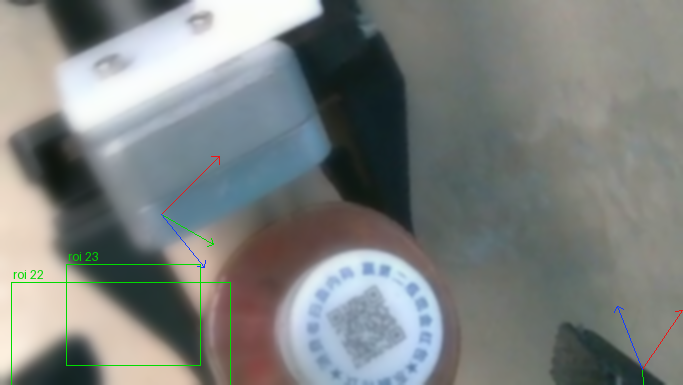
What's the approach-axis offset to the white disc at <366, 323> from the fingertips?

about 0.032 m

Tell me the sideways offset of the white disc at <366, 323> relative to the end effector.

0.007 m to the right

